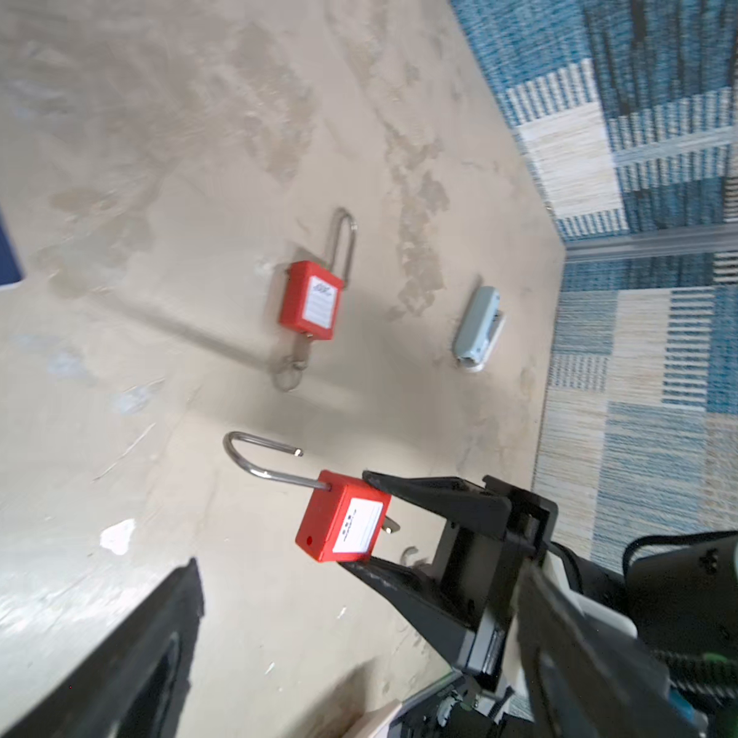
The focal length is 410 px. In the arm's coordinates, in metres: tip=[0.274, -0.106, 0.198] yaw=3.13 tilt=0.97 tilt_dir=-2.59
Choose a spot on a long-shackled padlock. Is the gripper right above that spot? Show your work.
Long-shackled padlock: pixel (314, 290)
Where the gripper would land: (74, 465)
Error right in the image ~ 0.139 m
Error up in the image ~ 0.094 m
Image right, in the arm's axes = (cos(yaw), sin(yaw)) = (cos(3.13), sin(3.13)) = (-1.000, 0.012)
Image up, in the arm's axes = (-sin(yaw), cos(yaw)) = (-0.012, -1.000)
Move = error right * image right + error up * image up = 0.139 * (-1.000, 0.012) + 0.094 * (-0.012, -1.000) = (-0.140, -0.092) m
Goal = tip + move = (0.274, -0.106) + (-0.140, -0.092) = (0.134, -0.198) m
Distance to move = sqrt((-0.140)**2 + (-0.092)**2) = 0.168 m
Lined up (within 0.02 m)? 0.168 >= 0.02, so no
